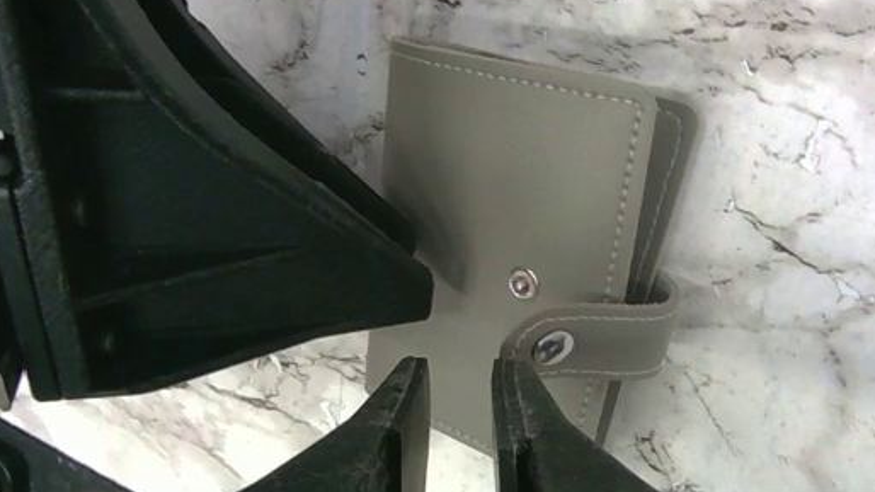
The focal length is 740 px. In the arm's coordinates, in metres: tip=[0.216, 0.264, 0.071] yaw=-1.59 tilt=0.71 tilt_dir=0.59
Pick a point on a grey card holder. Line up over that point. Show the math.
Grey card holder: pixel (535, 157)
Spot straight below the gripper: (538, 312)
Offset right in the picture ≈ -0.001 m
Offset up in the picture ≈ 0.039 m
Picture right, in the arm's axes = (cos(yaw), sin(yaw)) = (cos(-1.59), sin(-1.59)) = (-0.019, -1.000)
Picture up, in the arm's axes = (-sin(yaw), cos(yaw)) = (1.000, -0.019)
Move = offset right × picture right + offset up × picture up = -0.001 × (-0.019, -1.000) + 0.039 × (1.000, -0.019) = (0.039, 0.000) m
Goal = tip + move = (0.216, 0.264) + (0.039, 0.000) = (0.255, 0.264) m
Length of the move = √(0.039² + 0.000²) = 0.039 m
Lined up already (within 0.02 m)? 0.039 ≥ 0.02, so no
